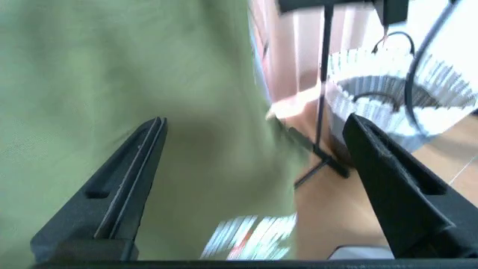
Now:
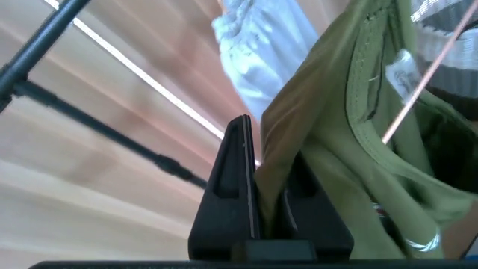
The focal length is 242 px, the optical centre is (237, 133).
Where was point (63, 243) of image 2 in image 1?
out of view
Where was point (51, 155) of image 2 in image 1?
out of view
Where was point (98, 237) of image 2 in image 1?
out of view
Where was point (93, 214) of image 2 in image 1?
out of view
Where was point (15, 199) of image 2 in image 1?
out of view
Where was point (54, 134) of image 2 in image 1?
out of view
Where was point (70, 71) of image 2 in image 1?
out of view
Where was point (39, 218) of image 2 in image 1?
out of view
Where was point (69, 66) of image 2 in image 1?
out of view
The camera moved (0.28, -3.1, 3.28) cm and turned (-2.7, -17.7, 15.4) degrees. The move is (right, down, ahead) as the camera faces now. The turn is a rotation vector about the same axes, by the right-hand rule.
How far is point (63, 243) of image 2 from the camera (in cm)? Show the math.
Same point in image 1: out of view, so can't triangulate
Depth ≈ 71.9 cm
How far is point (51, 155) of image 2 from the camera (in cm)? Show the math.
Same point in image 1: out of view, so can't triangulate
Depth ≈ 59.2 cm
